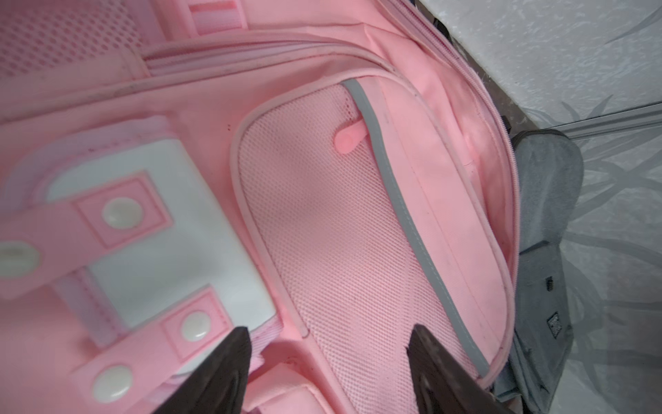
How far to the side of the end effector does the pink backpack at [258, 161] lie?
left by 4 centimeters
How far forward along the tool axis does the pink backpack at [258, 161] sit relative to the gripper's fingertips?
6 centimeters
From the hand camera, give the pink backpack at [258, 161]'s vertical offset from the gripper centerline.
up by 5 centimeters
